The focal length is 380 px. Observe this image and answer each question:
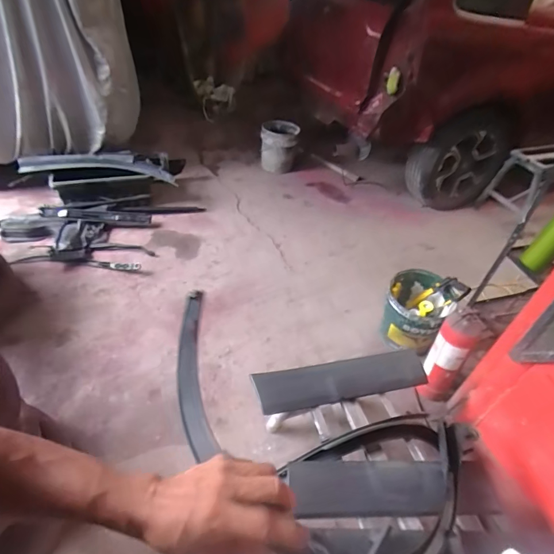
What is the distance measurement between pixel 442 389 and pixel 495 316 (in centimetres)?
36.4

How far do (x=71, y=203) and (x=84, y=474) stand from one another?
2.136m

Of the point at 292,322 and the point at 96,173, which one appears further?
the point at 96,173

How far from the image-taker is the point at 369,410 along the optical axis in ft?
5.082

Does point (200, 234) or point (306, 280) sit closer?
point (306, 280)

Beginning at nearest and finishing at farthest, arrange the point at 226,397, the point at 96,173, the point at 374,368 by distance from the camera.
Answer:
the point at 374,368, the point at 226,397, the point at 96,173

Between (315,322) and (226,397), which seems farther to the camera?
(315,322)

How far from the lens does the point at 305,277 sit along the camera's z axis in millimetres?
2094

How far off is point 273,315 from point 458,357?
845 mm

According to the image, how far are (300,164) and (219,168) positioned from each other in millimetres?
601

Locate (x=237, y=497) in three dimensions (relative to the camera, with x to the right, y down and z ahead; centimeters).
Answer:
(-3.5, 19.5, 34.0)

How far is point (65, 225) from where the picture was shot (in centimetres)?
206.5

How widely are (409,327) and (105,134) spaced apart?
81.08 inches

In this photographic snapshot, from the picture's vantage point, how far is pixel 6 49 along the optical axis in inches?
79.54

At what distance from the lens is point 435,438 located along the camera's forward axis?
3.901ft

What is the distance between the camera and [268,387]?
3.967 feet

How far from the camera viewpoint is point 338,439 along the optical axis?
1.103 meters

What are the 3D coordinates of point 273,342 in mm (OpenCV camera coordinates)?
(-17, 306, 1786)

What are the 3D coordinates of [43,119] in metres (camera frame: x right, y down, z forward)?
(-1.330, -0.900, 2.195)

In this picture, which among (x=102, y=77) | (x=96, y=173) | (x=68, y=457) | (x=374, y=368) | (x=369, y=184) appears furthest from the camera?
(x=369, y=184)

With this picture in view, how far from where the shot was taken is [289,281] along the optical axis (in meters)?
2.063

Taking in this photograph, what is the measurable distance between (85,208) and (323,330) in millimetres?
1487

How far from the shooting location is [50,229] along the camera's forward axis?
2.042m
